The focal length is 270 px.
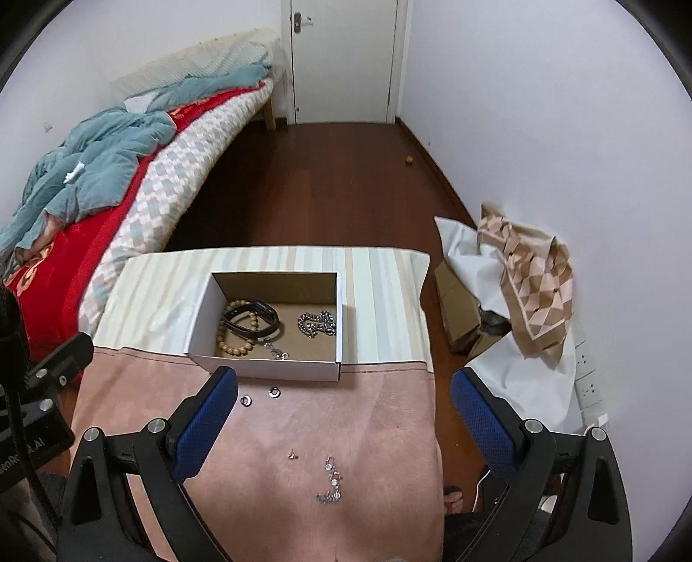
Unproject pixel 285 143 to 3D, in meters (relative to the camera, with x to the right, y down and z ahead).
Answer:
(-0.426, -1.097, 1.694)

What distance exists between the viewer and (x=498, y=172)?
0.841 m

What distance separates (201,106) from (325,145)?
91.9 centimetres

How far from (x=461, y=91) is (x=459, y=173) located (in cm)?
44.6

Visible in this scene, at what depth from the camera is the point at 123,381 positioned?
29.4 centimetres

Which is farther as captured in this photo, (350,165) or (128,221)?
(350,165)

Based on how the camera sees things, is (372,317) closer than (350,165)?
Yes

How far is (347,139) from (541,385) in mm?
1905

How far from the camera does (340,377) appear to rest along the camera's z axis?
1.026 feet

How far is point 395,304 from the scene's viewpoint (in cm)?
39.6

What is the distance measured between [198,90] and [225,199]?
3.078 ft

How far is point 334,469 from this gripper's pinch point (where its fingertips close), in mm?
214

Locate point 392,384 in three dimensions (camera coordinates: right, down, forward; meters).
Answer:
(0.062, 0.115, 0.325)

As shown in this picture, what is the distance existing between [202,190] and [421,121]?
4.936 feet

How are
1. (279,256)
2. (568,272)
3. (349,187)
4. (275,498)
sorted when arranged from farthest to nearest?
(349,187), (568,272), (279,256), (275,498)

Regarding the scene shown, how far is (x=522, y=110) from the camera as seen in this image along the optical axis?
0.587m

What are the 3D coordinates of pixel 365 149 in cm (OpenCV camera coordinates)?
(15.0, -98.8, 163.5)

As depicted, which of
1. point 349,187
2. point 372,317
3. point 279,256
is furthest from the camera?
point 349,187

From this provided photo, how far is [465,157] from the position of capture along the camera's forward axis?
42.35 inches

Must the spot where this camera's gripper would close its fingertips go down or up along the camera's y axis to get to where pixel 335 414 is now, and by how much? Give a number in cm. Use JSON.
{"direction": "down", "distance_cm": 11.0}

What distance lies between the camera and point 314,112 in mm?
1886

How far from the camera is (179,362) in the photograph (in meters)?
0.326

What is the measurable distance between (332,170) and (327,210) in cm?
40.0

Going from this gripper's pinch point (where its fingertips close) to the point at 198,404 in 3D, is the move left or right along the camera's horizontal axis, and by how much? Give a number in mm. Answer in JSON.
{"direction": "left", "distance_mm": 51}

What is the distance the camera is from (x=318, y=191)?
1318 millimetres

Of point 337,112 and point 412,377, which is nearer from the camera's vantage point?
point 412,377

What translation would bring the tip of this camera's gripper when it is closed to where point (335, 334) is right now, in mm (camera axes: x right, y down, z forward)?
(-12, 19, 232)
